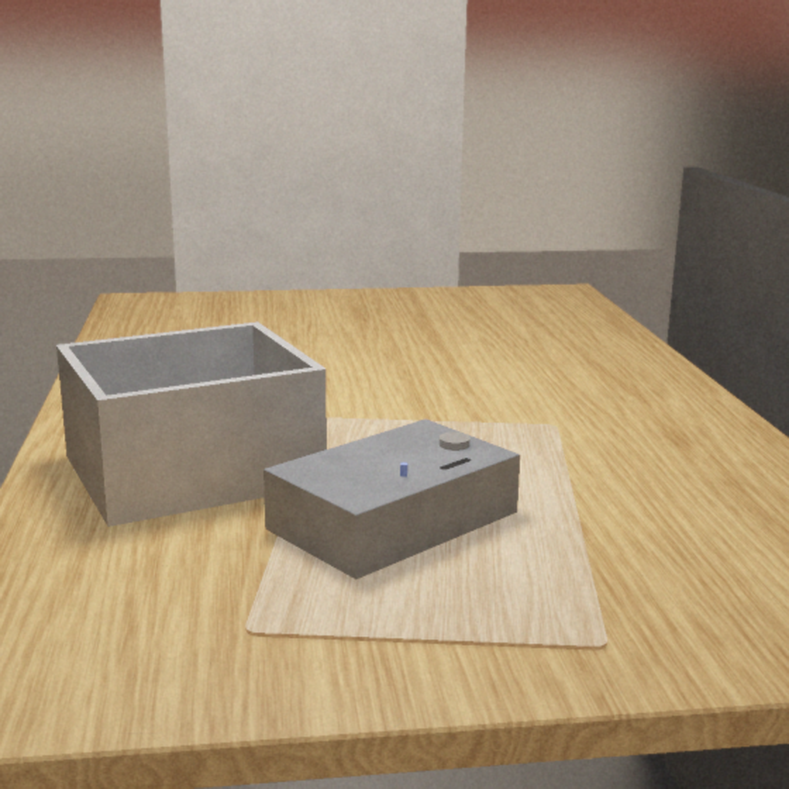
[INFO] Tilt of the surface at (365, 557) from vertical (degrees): 0
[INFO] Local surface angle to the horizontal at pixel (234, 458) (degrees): 90
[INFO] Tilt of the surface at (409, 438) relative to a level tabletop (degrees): 0
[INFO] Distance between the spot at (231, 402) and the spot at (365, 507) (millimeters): 154
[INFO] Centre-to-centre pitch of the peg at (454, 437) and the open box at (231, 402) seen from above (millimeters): 219
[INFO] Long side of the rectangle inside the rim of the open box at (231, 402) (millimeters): 159
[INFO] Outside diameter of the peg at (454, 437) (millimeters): 23
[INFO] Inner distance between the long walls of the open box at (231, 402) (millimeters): 137
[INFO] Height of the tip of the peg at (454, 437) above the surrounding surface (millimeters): 6
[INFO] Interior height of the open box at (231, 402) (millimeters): 90
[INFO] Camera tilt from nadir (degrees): 71
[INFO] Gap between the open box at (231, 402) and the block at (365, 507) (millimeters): 31
